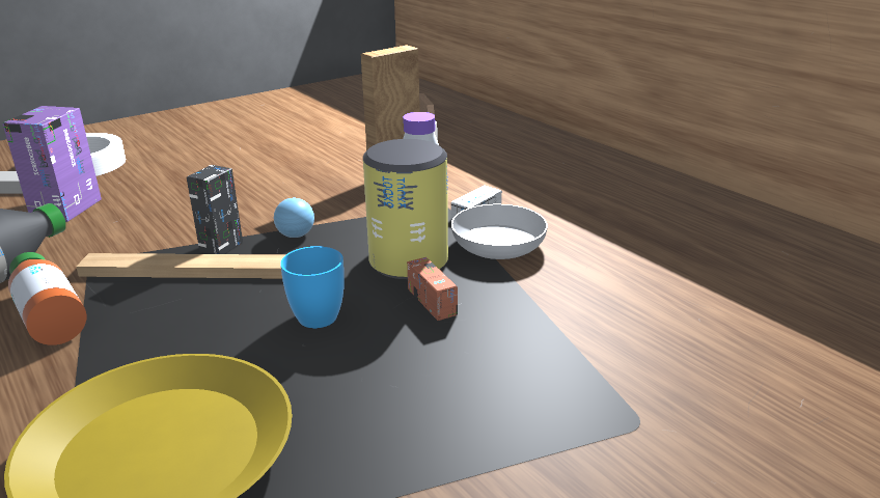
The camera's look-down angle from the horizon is 28°.
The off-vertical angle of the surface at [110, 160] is 0°.
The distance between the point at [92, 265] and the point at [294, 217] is 7 inches.
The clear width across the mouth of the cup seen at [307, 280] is 2 inches.
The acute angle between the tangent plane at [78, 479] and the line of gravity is 90°.
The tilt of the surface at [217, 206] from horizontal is 89°.
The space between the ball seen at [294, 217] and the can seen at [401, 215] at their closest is 3 inches.
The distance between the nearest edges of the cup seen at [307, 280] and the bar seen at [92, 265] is 2 inches.
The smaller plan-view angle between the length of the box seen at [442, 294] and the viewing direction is 27°.
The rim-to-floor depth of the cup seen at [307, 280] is 2 inches.
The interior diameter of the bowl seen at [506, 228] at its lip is 4 inches.
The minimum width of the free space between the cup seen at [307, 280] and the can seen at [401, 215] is 2 inches.
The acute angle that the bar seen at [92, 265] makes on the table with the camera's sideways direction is 2°.
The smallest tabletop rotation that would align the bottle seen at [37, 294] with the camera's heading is 36°.
